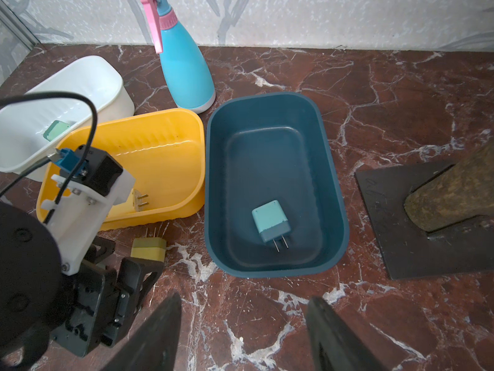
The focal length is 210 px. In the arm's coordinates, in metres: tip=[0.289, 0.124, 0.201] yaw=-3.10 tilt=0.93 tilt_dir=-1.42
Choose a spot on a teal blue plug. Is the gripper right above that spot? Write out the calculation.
Teal blue plug: at (270, 219)
Going straight down, the gripper lands at: (264, 301)
Offset right in the picture: about 0.014 m
Offset up in the picture: about 0.092 m
Picture right, in the arm's axes = (cos(yaw), sin(yaw)) = (cos(-3.10), sin(-3.10)) = (-0.999, -0.042)
Picture up, in the arm's axes = (-sin(yaw), cos(yaw)) = (0.042, -0.999)
Move = offset right * picture right + offset up * picture up = 0.014 * (-0.999, -0.042) + 0.092 * (0.042, -0.999) = (-0.010, -0.092) m
New position = tip + move = (0.289, 0.124) + (-0.010, -0.092) = (0.279, 0.032) m
Distance to move = sqrt((-0.010)^2 + (-0.092)^2) = 0.093 m
Lined up (within 0.02 m)? 0.093 >= 0.02, so no
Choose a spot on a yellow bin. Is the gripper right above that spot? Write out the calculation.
Yellow bin: at (155, 143)
Going straight down, the gripper lands at: (264, 301)
Offset right in the picture: about -0.189 m
Offset up in the picture: about 0.238 m
Picture right, in the arm's axes = (cos(yaw), sin(yaw)) = (cos(-3.10), sin(-3.10)) = (-0.999, -0.042)
Picture up, in the arm's axes = (-sin(yaw), cos(yaw)) = (0.042, -0.999)
Move = offset right * picture right + offset up * picture up = -0.189 * (-0.999, -0.042) + 0.238 * (0.042, -0.999) = (0.199, -0.230) m
New position = tip + move = (0.289, 0.124) + (0.199, -0.230) = (0.488, -0.106) m
Distance to move = sqrt(0.199^2 + (-0.230)^2) = 0.304 m
Lined up (within 0.02 m)? 0.304 >= 0.02, so no
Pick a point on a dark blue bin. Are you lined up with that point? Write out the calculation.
Dark blue bin: at (268, 155)
Going straight down, the gripper lands at: (264, 301)
Offset right in the picture: about 0.015 m
Offset up in the picture: about 0.204 m
Picture right, in the arm's axes = (cos(yaw), sin(yaw)) = (cos(-3.10), sin(-3.10)) = (-0.999, -0.042)
Picture up, in the arm's axes = (-sin(yaw), cos(yaw)) = (0.042, -0.999)
Move = offset right * picture right + offset up * picture up = 0.015 * (-0.999, -0.042) + 0.204 * (0.042, -0.999) = (-0.006, -0.204) m
New position = tip + move = (0.289, 0.124) + (-0.006, -0.204) = (0.283, -0.080) m
Distance to move = sqrt((-0.006)^2 + (-0.204)^2) = 0.204 m
Lined up (within 0.02 m)? 0.204 >= 0.02, so no
